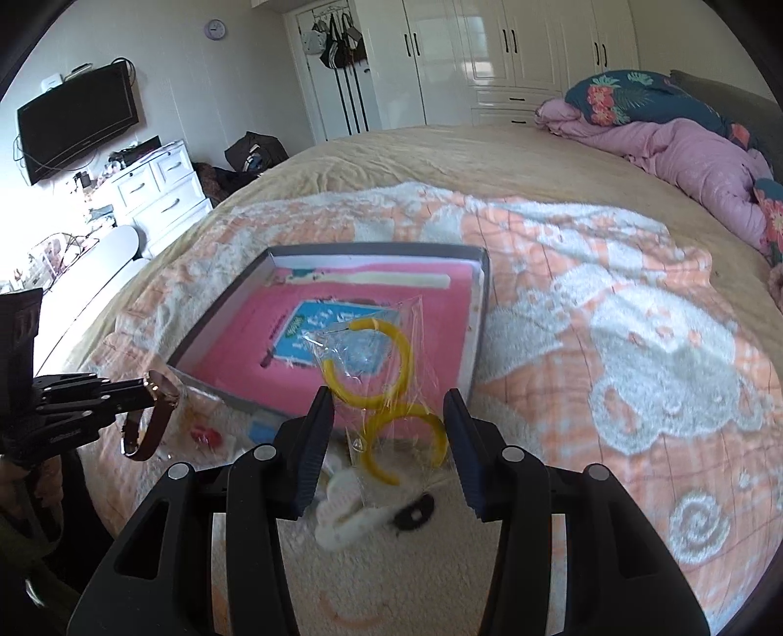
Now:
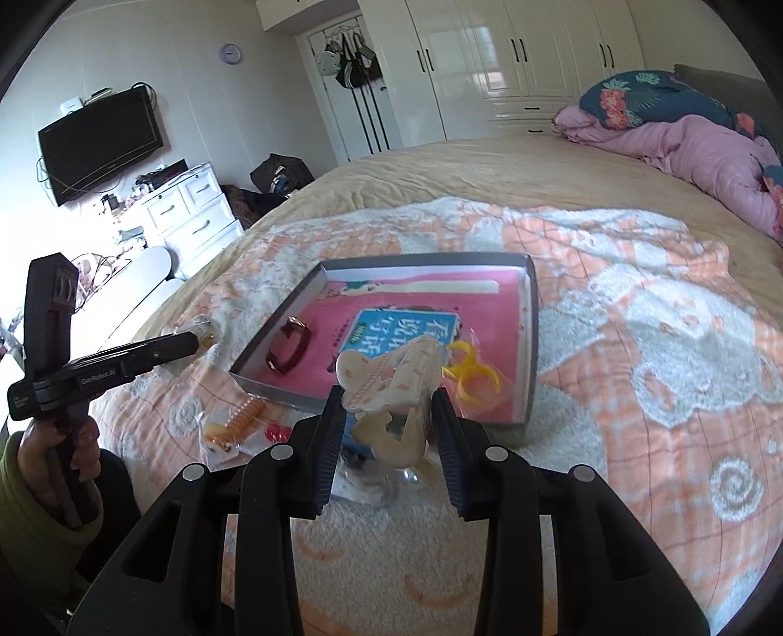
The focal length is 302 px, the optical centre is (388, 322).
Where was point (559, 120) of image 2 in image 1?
[542, 111]
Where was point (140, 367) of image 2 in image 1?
moved
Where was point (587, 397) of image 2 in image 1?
[534, 415]
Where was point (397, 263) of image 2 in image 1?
[345, 251]
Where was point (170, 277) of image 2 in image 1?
[137, 256]
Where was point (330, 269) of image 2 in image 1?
[278, 255]
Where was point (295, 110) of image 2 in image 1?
[275, 88]
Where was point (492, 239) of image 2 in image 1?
[450, 229]
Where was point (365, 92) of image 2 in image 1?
[349, 74]
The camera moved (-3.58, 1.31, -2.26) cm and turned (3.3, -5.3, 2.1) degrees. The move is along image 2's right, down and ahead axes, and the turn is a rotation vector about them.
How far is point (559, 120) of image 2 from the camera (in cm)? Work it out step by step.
In image 1: (542, 111)
Lens distortion: too large to triangulate
Estimated depth ≈ 99.4 cm
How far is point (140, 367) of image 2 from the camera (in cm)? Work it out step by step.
In image 1: it moved, so can't triangulate
Estimated depth ≈ 15.6 cm
